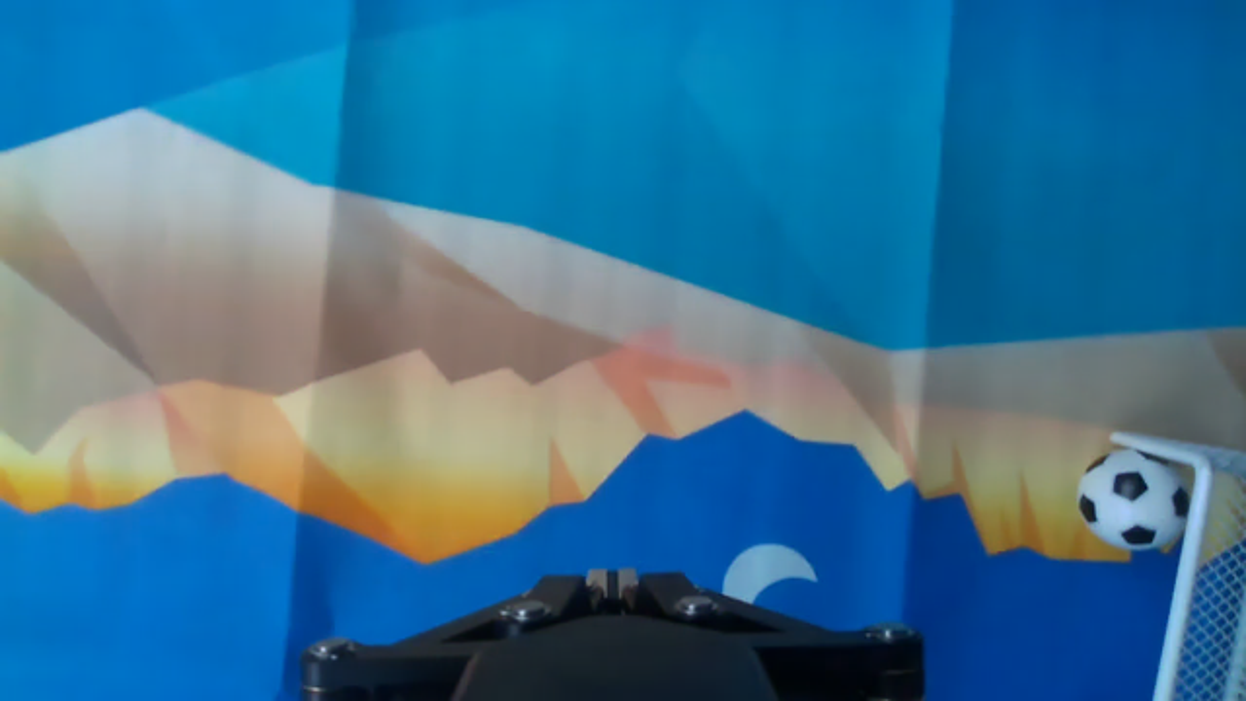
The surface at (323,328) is 0.0 centimeters above the table.
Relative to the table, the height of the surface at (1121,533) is 2.6 centimeters.
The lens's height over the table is 33.8 centimeters.
